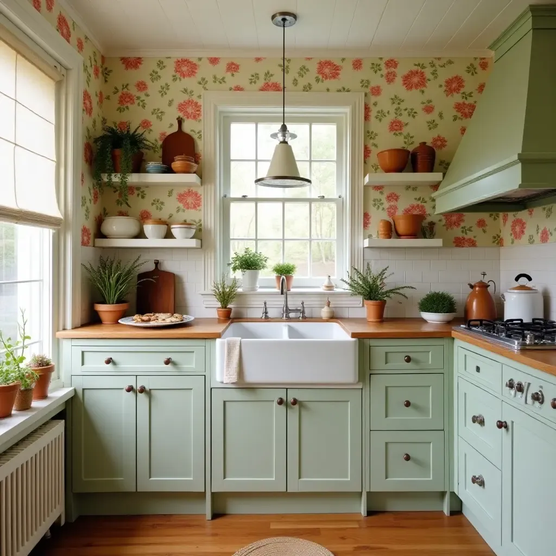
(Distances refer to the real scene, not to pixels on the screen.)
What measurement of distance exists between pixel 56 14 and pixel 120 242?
132 cm

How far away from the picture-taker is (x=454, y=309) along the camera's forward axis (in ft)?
9.37

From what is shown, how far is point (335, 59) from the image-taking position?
3.10m

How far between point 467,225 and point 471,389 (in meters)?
1.33

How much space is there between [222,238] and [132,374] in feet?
3.93

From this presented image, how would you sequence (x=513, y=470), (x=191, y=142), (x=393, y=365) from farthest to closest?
(x=191, y=142) → (x=393, y=365) → (x=513, y=470)

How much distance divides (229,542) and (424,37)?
10.6 feet

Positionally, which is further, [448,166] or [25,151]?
[448,166]

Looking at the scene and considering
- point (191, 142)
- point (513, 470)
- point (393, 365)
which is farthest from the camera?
point (191, 142)

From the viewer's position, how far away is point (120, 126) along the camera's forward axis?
3.09m

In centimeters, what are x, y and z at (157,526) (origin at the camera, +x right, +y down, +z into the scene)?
(-66, 136, 241)

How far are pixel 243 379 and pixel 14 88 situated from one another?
184 centimetres

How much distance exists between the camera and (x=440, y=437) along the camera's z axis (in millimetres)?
2494

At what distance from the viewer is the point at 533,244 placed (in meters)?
2.72

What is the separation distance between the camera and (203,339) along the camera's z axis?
247 centimetres

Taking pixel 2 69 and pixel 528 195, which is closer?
pixel 2 69

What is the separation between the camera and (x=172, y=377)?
2465 millimetres

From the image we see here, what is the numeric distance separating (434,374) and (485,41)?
87.9 inches

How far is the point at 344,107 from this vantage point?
10.2 ft

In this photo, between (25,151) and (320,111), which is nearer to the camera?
(25,151)

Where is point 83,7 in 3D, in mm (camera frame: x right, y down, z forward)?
(-1127, -1568, 2557)

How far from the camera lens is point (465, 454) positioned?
236 cm

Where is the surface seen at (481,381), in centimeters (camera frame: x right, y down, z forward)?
(100, 51, 217)
